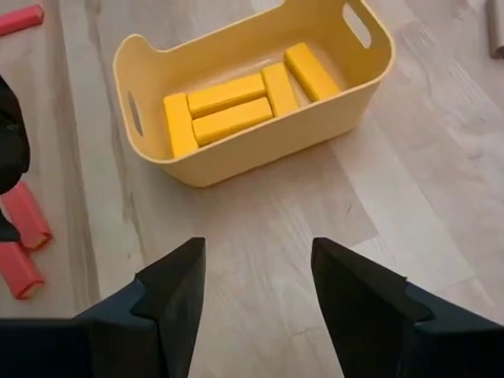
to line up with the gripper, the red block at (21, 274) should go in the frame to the right.
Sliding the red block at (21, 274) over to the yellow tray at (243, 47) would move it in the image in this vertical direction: up.
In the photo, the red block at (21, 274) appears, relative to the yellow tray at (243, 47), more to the left.
